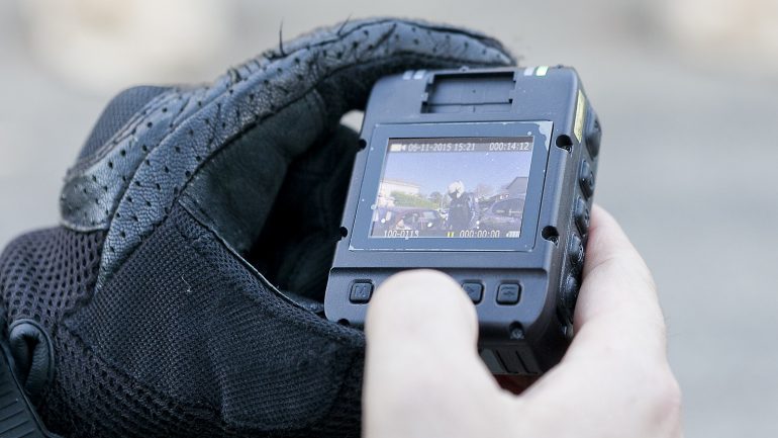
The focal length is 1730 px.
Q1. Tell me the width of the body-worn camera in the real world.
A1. About 6.2 centimetres

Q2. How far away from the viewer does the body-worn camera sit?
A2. About 42.8 centimetres

